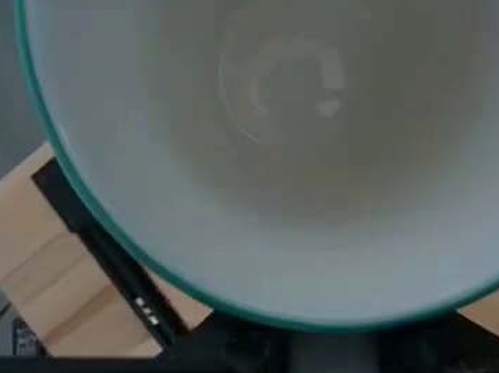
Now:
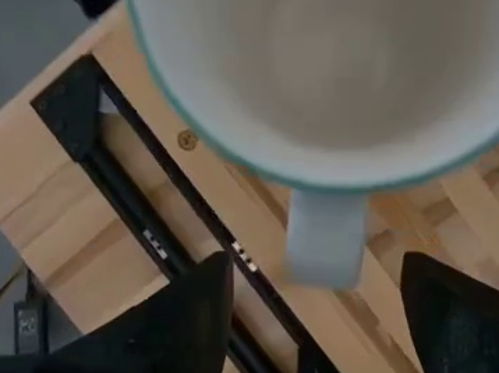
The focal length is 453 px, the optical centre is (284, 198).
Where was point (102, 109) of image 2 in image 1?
hidden
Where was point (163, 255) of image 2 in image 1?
[154, 321]
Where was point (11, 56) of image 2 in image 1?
[15, 82]
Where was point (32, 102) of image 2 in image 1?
[33, 176]
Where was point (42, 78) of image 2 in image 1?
[42, 153]
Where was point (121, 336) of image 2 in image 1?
on the gripper
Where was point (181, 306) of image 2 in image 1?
on the gripper
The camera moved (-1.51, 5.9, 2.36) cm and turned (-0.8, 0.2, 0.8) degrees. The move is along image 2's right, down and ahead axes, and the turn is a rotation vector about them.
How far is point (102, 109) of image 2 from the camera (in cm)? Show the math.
Same point in image 1: hidden, so can't triangulate
Estimated depth ≈ 36.8 cm
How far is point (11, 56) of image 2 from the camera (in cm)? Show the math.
Same point in image 1: (15, 82)
Lens distortion: small
Corrected for the turn = (15, 82) rotated by (0.8, -0.2, -0.8) degrees = (10, 79)
Disparity in y = 79 - 56 = 23 px
Pixels from centre = 79 - 198 = -119 px
Depth = (focal length * move down - pixels from centre * move ahead) / disparity = (453 * 5.9 - (-119) * 2.36) / 23 = (2672.7 - (-280.84)) / 23 = 2953.54 / 23 = 128.4 cm
